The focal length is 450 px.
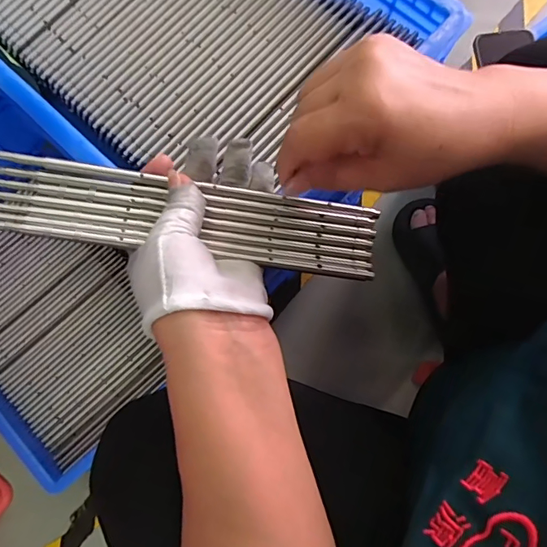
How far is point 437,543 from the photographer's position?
0.202 m

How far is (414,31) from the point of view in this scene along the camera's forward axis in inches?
16.19

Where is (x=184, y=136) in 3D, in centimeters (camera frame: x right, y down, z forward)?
(-7.9, -12.1, 40.1)

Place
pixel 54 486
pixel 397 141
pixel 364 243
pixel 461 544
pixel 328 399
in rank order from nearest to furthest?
pixel 461 544, pixel 397 141, pixel 364 243, pixel 328 399, pixel 54 486

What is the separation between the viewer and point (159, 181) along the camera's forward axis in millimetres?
298

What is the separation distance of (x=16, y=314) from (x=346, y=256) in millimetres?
553

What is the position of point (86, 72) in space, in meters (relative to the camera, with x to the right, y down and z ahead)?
(-0.171, -0.183, 0.411)

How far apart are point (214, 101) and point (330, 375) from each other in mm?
435

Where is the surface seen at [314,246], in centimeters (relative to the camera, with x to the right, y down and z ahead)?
(2.7, -1.8, 30.7)

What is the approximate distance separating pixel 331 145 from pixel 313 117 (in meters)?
0.018

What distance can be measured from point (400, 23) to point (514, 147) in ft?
0.753

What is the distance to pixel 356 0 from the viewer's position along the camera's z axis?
1.404ft

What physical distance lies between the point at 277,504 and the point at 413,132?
0.657ft

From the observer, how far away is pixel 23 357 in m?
0.648

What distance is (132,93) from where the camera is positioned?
409mm

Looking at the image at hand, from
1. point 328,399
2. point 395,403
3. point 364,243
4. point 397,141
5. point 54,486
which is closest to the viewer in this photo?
point 397,141

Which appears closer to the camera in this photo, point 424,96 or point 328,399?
point 424,96

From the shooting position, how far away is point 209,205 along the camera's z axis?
0.302 m

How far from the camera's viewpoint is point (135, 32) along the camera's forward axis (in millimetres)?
422

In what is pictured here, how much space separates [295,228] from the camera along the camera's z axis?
1.014 ft

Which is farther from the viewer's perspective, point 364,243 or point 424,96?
point 364,243

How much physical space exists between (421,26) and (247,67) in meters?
0.157

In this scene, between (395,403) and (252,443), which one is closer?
(252,443)
